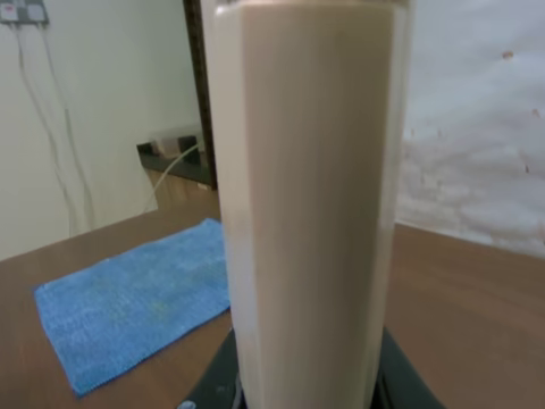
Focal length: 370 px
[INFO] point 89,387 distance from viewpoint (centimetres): 37.0
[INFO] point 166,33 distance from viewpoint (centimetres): 163.9
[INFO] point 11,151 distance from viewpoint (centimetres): 137.1
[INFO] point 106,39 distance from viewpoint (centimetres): 149.7
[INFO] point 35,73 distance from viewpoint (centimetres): 138.1
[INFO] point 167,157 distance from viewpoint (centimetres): 162.1
